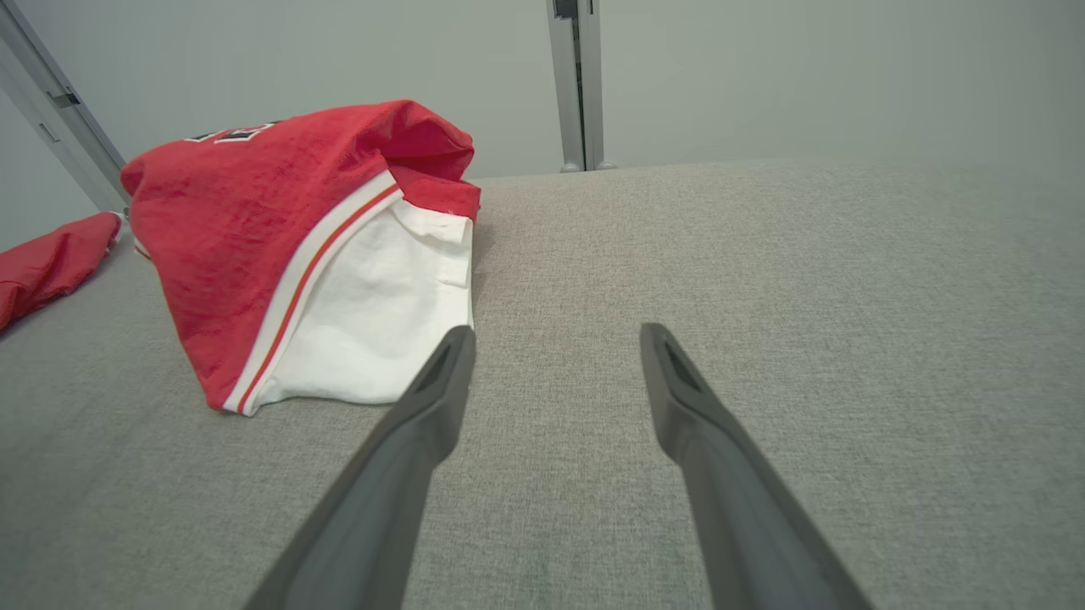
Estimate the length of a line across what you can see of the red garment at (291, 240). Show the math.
Physical size ≈ 19.2 cm
Opposite edges: (166, 297), (470, 159)
Size in the image = √((470 − 166)² + (297 − 159)²) = 334 px
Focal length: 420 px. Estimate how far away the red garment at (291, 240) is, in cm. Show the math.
Distance = focal length × physical size / size in the image = 420 × 19.2 / 334 = 24.1 cm
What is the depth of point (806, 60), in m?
0.622
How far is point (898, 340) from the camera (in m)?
0.205
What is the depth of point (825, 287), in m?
0.239
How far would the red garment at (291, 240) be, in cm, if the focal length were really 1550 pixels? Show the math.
Distance = focal length × physical size / size in the image = 1550 × 19.2 / 334 = 89.1 cm
